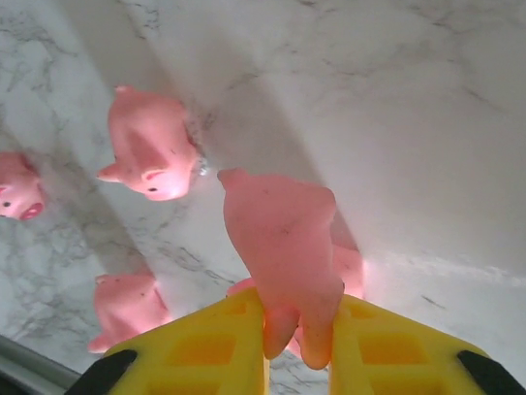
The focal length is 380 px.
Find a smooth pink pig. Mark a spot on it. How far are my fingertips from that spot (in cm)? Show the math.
Where the fingertips would meet: pixel (298, 312), depth ≈ 9.3 cm
Smooth pink pig: pixel (155, 152), depth ≈ 14.7 cm
Forward = object depth - fingertip depth = 14.7 - 9.3 = 5.4 cm
Right of the fingertips ≈ -5.5 cm
Down from the fingertips ≈ -4.1 cm
Straight-line distance = √(forward² + right² + down²) = √(5.4² + (-5.5)² + (-4.1)²) = 8.7 cm
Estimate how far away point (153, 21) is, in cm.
16.2
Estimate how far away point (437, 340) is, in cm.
6.7
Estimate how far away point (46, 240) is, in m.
0.250
